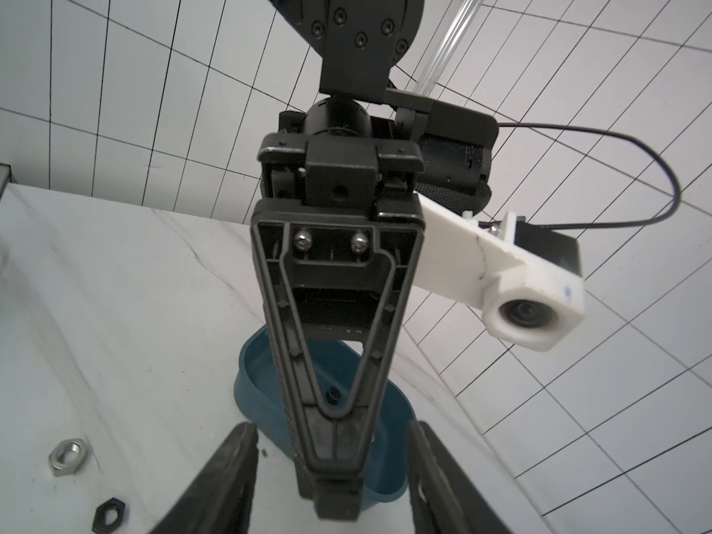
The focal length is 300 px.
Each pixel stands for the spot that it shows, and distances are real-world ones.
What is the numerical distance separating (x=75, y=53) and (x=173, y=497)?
58.2cm

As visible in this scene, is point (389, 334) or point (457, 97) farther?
point (457, 97)

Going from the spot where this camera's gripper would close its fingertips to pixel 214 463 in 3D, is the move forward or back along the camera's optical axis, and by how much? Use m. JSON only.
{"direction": "back", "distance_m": 0.023}

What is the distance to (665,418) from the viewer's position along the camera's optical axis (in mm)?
449

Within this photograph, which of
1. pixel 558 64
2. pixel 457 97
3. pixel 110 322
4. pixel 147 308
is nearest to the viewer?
pixel 110 322

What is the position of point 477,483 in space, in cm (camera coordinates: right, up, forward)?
(19.4, -32.8, 50.2)

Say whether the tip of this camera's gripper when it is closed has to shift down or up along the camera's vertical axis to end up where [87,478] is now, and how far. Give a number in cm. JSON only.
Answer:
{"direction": "down", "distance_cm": 12.5}

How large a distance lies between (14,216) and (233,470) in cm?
57.3

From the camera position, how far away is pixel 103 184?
53.0cm

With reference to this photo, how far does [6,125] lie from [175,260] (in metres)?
0.31

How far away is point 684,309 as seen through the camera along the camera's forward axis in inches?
17.62

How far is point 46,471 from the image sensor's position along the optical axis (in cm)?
23.4

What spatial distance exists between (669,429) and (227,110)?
855mm

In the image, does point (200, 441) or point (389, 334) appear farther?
point (200, 441)

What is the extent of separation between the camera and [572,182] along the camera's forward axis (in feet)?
1.80

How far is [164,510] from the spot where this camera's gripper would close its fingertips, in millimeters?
284

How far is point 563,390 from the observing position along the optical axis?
53.3 cm

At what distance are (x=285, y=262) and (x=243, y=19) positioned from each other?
22.53 inches

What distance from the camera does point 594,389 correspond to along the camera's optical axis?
19.88 inches

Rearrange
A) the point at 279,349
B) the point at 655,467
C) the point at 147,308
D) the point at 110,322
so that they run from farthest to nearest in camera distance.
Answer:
the point at 655,467 > the point at 147,308 > the point at 110,322 > the point at 279,349

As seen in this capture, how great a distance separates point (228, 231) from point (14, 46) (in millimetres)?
394

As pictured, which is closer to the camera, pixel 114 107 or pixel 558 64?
pixel 114 107

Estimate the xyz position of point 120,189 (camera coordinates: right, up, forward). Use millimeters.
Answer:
(-465, 143, 551)

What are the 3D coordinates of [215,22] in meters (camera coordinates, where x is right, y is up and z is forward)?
(-0.239, 0.385, 0.485)

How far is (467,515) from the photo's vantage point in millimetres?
62

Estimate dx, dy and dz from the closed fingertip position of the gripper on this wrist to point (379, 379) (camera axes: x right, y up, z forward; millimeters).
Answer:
(15, 12, 16)

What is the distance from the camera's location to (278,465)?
34.5cm
